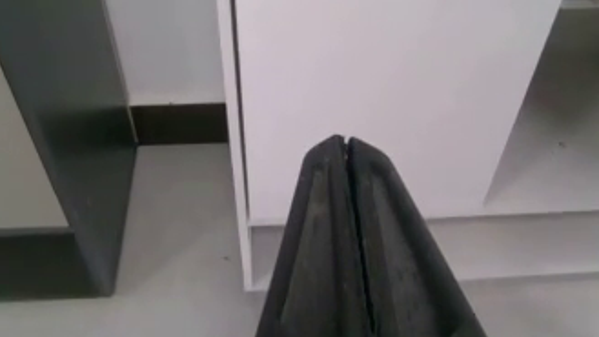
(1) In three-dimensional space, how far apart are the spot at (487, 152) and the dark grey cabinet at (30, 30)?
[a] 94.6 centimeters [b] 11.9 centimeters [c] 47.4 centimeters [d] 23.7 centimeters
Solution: c
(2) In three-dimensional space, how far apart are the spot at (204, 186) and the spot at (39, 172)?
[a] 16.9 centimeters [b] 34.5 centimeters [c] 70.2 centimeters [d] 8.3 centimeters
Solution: b
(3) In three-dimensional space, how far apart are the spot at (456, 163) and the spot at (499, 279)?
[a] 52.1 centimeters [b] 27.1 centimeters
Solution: b
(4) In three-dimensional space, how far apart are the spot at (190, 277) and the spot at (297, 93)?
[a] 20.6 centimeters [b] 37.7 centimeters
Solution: b
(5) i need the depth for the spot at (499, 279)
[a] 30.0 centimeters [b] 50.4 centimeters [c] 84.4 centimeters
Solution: c
